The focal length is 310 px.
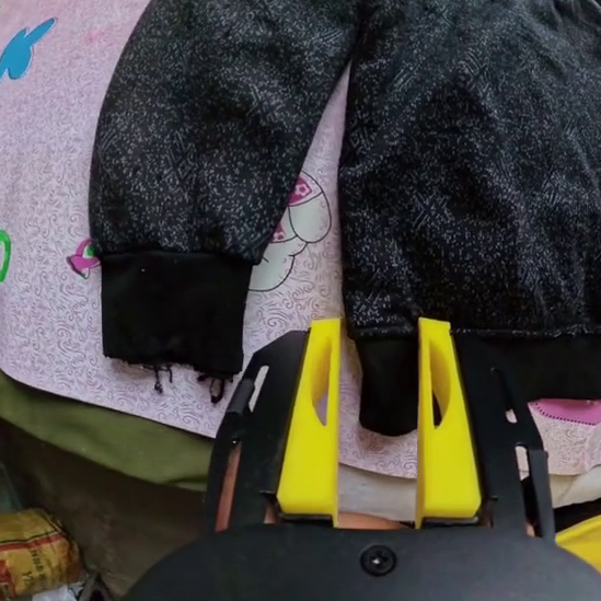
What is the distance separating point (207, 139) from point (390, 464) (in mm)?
223

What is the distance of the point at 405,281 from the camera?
0.496ft

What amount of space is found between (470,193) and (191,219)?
15.4cm

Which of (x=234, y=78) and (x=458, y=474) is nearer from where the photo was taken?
(x=458, y=474)

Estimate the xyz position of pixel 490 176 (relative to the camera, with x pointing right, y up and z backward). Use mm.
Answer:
(100, 71, -141)

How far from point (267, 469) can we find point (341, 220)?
12.7cm

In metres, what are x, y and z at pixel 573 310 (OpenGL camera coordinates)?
(0.173, -0.002, -0.146)

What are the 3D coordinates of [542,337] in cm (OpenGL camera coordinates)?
(14.7, -2.0, -14.8)

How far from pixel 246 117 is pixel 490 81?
15.4cm

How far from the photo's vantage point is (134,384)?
7.42 inches

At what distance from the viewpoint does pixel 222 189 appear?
0.531 feet

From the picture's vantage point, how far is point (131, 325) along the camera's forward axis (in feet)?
0.568

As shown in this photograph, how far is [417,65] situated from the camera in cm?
15.1

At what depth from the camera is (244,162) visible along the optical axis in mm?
163

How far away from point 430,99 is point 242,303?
159 millimetres

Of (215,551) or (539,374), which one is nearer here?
(215,551)

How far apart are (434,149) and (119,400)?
0.823 ft

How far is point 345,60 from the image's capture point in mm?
161

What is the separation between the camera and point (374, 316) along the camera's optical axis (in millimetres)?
150

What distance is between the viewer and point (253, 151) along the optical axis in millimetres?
162

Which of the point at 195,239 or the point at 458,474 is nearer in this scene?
the point at 458,474
